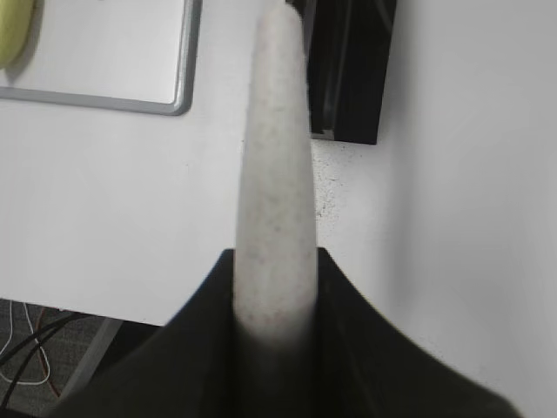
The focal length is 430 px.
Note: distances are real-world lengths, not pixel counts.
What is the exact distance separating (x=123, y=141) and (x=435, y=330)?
0.915ft

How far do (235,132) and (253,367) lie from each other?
25.9 cm

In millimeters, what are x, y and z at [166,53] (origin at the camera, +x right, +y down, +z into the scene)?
(-86, -105, 325)

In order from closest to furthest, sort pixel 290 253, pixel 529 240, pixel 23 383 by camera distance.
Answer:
pixel 290 253 < pixel 529 240 < pixel 23 383

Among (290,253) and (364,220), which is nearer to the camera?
(290,253)

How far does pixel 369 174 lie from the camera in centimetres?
31.4

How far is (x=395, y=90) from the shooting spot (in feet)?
1.008

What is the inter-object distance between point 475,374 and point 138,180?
294mm

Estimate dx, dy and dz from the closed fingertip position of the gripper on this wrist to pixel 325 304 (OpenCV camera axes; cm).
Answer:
(1.1, -0.3, -3.3)

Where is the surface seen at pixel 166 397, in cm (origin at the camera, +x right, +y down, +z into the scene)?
(-1.5, 2.8, 5.8)

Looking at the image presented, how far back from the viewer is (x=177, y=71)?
1.065ft

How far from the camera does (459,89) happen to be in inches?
11.83

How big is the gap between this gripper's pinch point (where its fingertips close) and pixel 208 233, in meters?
0.222

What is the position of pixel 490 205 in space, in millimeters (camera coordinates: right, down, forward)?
(148, 9, 304)

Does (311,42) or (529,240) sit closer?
(311,42)

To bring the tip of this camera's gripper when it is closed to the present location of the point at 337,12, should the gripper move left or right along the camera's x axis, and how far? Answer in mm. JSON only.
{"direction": "right", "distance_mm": 26}

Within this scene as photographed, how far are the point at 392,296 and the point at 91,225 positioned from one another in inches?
9.61

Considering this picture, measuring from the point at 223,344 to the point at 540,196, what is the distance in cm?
29.4

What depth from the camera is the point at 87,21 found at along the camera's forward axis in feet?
1.088

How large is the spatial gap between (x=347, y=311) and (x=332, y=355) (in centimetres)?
1.1

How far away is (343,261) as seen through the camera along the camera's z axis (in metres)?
0.322

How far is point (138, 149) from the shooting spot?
33.9 cm

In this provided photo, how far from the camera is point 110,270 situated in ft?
1.148

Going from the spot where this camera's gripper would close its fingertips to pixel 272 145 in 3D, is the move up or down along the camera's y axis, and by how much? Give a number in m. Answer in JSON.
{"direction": "up", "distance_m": 0.036}

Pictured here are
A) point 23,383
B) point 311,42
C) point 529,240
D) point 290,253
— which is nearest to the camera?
point 290,253

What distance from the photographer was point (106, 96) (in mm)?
335

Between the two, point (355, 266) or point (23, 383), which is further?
point (23, 383)
